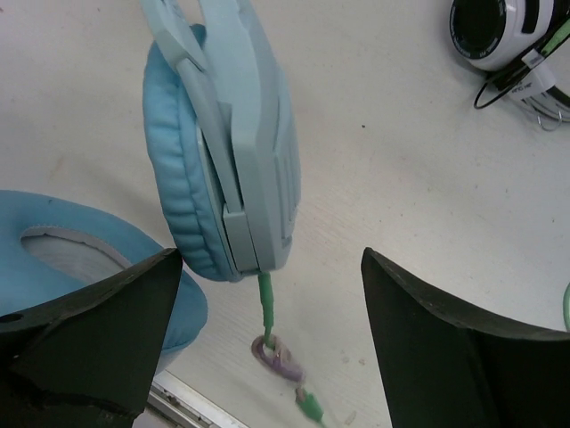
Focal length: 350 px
the blue ear cushion at x=166, y=107 lateral offset relative to the gripper - Left 0.031 m.
forward gap from fingertips along the tool axis to the blue ear cushion at x=166, y=107 - 0.016 m.
